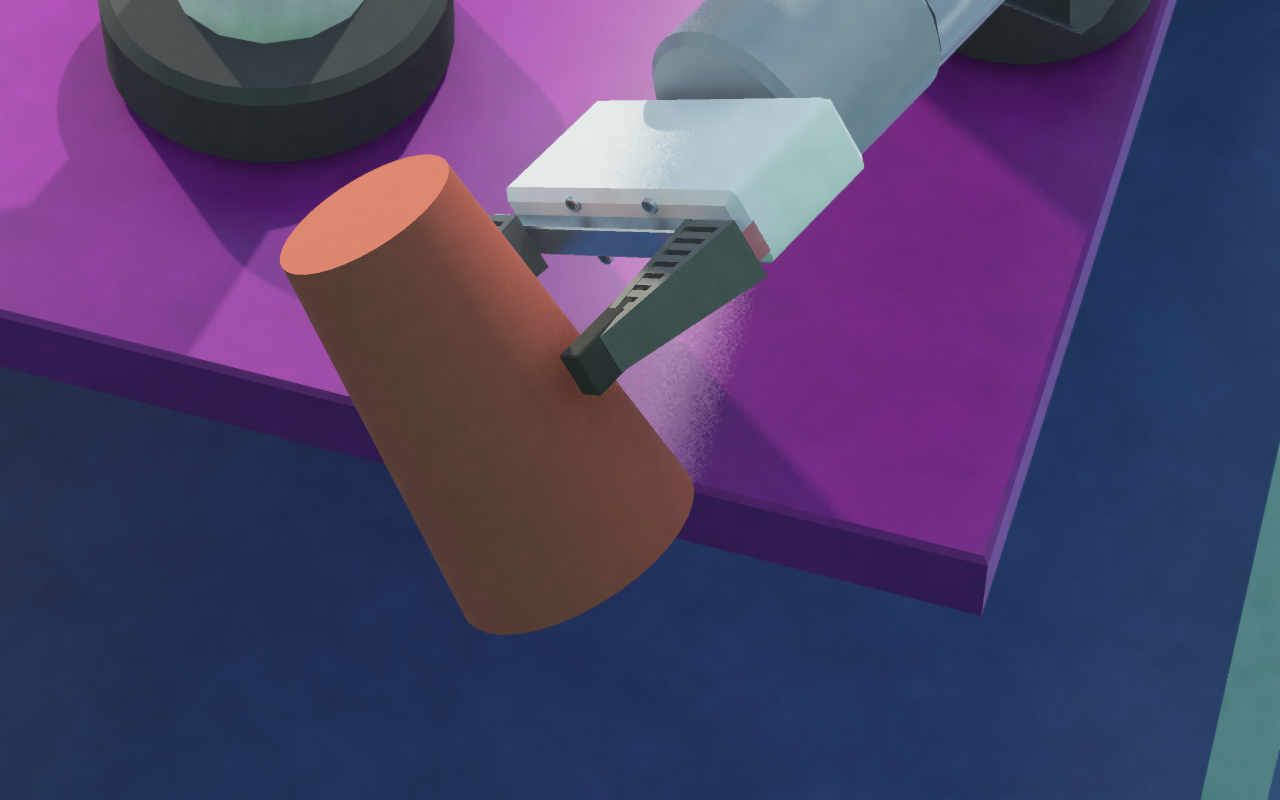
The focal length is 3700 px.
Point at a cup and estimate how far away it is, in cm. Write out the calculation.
Pixel: (482, 401)
Endpoints: (320, 204), (613, 594)
Apparent size = sqrt((613 - 320)^2 + (594 - 204)^2) = 488 px
Real size ≈ 12.9 cm
Distance = focal length * real size / apparent size = 3700 * 12.9 / 488 = 97.8 cm
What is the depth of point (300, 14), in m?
1.211
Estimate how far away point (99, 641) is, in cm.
198.1
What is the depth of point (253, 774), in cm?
192.8
